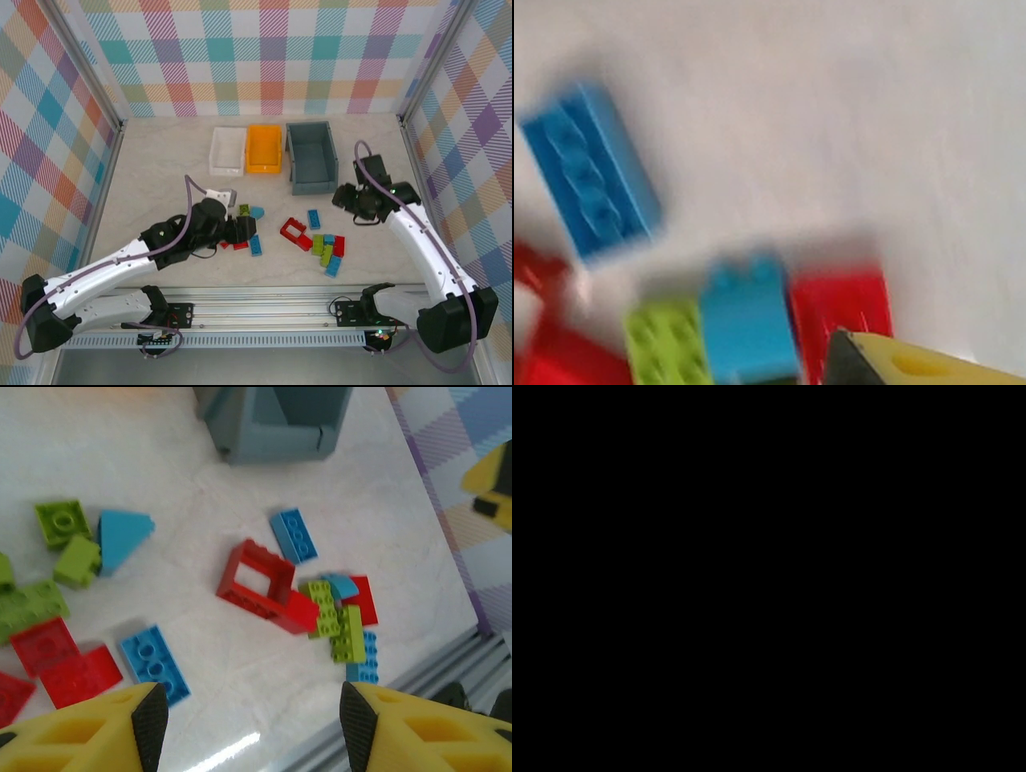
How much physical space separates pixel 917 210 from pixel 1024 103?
2.04 inches

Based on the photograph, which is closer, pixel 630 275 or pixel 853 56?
pixel 853 56

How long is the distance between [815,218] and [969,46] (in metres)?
0.082

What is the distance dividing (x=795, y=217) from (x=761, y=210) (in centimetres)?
1.3

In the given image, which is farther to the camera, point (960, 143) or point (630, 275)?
point (630, 275)

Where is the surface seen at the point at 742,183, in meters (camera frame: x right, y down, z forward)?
(-0.011, -0.004, 0.262)

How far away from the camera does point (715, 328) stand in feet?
0.804

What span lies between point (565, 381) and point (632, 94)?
4.43 inches

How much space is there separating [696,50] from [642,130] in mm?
39

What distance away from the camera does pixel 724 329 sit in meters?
0.244

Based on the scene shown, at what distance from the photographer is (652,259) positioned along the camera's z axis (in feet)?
0.891

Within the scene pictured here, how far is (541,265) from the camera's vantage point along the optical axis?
10.50 inches

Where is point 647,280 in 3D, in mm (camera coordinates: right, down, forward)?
(-50, 36, 273)

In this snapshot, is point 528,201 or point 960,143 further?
point 528,201

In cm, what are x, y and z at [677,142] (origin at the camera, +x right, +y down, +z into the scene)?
(-3.6, -2.0, 26.3)

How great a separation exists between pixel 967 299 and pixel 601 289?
5.51 inches

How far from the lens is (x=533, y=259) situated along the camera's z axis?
0.270m

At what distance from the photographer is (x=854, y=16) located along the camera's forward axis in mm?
247

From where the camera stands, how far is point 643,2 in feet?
0.836

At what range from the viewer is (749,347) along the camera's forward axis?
0.790 feet

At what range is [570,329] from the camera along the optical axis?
0.281 meters
